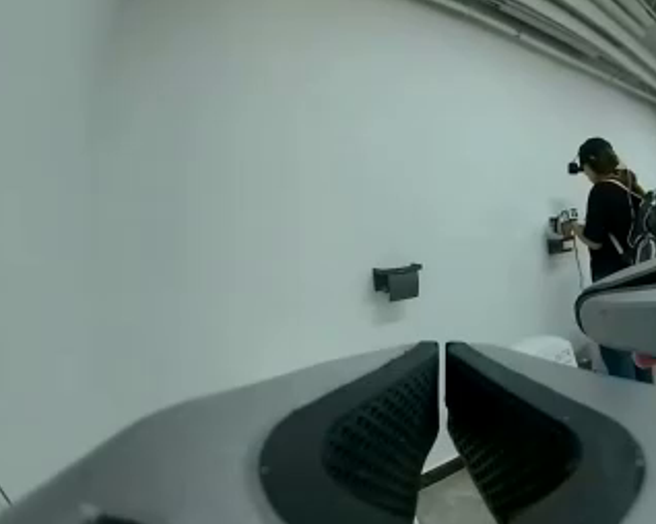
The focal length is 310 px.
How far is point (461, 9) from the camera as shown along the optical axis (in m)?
1.232

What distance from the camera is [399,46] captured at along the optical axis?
1.253 m

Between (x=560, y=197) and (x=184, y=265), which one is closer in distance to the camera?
(x=184, y=265)

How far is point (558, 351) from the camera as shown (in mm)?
1176

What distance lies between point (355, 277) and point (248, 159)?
0.600 meters

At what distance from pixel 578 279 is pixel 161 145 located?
7.659 feet

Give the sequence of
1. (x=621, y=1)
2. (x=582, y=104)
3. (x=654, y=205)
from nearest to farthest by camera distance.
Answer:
(x=654, y=205), (x=621, y=1), (x=582, y=104)

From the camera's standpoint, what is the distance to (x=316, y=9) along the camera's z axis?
3.778ft

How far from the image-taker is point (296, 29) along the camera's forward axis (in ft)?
3.741

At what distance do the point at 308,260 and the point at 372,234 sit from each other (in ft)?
0.906

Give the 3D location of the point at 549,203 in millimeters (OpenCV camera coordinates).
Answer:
(1315, -316, 1532)

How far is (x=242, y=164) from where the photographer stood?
3.740ft

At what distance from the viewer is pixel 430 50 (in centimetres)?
129.5

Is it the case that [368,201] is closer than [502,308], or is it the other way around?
[368,201]

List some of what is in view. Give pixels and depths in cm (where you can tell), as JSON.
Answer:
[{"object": "paper holder", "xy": [395, 279], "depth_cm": 118.9}, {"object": "person", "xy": [619, 213]}]

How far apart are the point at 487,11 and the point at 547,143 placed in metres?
0.938

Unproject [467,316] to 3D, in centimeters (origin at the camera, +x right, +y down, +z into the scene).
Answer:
(64.0, 28.3, 139.9)

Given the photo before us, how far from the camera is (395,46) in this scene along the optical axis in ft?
4.098
